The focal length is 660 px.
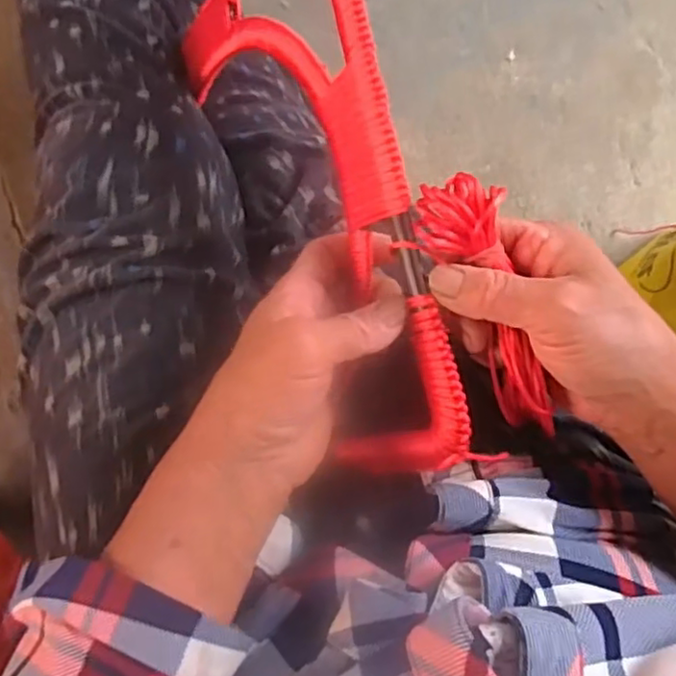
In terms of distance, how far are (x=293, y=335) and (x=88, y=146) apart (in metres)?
0.205

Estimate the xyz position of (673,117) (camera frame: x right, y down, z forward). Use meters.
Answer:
(0.403, -0.265, 0.764)

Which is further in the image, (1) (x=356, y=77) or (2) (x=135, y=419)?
(2) (x=135, y=419)

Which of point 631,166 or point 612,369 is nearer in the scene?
point 612,369

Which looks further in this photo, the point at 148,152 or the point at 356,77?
the point at 148,152

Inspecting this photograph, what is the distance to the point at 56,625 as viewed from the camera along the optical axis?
280 mm

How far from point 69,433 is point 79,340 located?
5.2 centimetres

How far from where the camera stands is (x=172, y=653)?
27.7 centimetres

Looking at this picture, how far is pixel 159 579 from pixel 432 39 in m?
0.652

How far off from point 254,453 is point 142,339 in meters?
0.120

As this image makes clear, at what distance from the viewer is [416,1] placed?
2.356ft

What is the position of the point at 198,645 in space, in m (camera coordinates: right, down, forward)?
(-0.057, 0.127, 0.283)

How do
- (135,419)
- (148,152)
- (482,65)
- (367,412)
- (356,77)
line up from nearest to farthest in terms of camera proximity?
1. (356,77)
2. (135,419)
3. (148,152)
4. (367,412)
5. (482,65)

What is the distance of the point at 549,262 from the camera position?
0.995ft

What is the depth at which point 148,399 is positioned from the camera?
0.370m

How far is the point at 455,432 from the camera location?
31.5 cm

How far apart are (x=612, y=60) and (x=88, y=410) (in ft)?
2.309

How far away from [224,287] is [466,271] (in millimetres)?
170

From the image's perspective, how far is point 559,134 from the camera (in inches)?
29.81

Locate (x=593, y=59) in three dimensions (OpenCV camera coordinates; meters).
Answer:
(0.303, -0.330, 0.753)

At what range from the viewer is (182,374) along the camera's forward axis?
0.382 meters

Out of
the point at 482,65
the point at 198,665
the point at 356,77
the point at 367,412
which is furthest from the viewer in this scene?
the point at 482,65

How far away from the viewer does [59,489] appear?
14.32 inches
